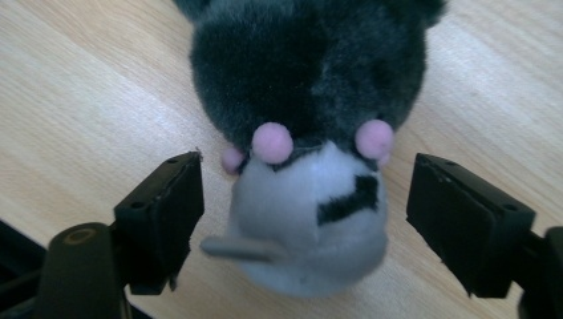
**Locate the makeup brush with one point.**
The camera can't see the makeup brush from here.

**Find the distance between the plush toy at x=308, y=125 and pixel x=460, y=294. Reply in plain English.**
It comes to 4.5 inches.

